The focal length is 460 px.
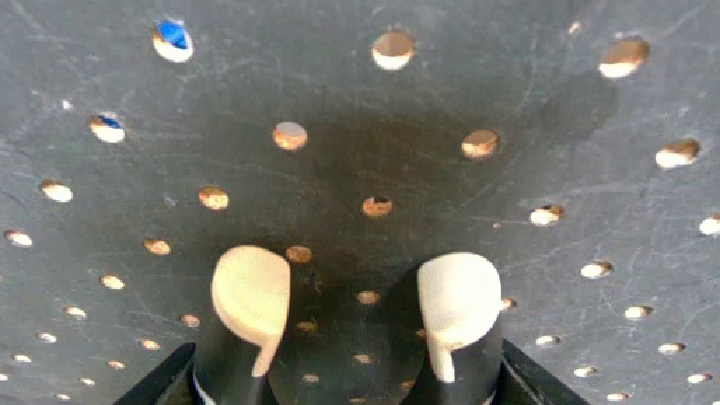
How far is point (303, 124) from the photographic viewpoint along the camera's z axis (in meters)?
0.064

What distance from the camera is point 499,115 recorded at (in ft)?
0.203

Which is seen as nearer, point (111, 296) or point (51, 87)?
point (51, 87)

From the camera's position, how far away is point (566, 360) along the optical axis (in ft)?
0.349

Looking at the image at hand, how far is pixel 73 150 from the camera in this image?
0.069m

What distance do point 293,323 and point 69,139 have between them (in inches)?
2.20

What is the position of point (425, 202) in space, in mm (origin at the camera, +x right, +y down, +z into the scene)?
(10, 0, 73)

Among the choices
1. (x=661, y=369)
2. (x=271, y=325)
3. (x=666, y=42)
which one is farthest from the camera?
(x=661, y=369)

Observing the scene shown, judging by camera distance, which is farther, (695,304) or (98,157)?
(695,304)

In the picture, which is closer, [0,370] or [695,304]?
[695,304]

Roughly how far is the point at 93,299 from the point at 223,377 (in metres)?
0.042

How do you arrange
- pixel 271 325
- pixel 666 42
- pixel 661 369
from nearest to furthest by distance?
pixel 666 42, pixel 271 325, pixel 661 369

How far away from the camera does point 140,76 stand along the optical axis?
2.33 inches

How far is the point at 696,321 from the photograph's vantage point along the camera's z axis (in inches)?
3.84

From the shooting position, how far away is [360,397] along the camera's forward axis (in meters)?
0.122

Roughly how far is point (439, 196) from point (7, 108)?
6.6 centimetres

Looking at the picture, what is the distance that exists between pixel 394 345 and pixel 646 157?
0.062 metres

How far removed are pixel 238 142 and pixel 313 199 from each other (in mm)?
15

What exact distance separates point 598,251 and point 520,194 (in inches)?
0.88

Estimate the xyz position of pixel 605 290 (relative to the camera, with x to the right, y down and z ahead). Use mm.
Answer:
(47, 17, 90)

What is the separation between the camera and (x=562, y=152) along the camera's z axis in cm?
6.6

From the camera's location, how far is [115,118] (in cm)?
6.4

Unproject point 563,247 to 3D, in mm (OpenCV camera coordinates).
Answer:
(35, 8, 81)
